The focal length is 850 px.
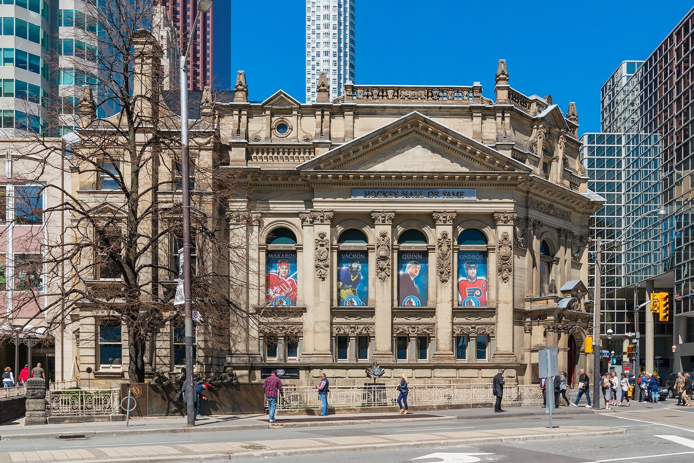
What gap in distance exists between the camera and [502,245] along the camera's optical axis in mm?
48438

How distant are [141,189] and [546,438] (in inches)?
1243

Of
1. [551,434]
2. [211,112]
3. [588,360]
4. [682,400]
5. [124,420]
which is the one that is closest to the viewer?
[551,434]

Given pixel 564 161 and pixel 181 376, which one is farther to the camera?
pixel 564 161

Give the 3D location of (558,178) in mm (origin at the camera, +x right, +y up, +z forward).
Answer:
(13658, 3404, 54781)

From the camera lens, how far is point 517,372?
48.4 metres

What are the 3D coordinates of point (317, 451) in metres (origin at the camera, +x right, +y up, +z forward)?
(-0.69, -5.15, 19.83)

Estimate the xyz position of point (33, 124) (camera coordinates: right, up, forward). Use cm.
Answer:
(-2623, 891, 7100)

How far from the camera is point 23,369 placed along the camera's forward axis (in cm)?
4747

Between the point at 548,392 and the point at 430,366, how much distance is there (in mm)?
22035

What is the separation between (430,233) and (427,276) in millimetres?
2512

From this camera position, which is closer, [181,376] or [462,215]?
[181,376]

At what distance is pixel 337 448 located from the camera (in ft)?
65.8

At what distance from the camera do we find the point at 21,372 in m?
48.8

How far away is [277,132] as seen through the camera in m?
50.8

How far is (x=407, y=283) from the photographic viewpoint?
161 feet

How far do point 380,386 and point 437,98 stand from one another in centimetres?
1990

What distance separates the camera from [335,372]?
4734cm

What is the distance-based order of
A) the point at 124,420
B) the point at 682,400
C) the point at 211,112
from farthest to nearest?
the point at 682,400 → the point at 211,112 → the point at 124,420

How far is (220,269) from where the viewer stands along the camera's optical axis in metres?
49.4

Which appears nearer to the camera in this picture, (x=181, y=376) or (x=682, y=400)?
(x=181, y=376)

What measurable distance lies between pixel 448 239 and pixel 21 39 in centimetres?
4384

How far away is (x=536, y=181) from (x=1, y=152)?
33.0 meters
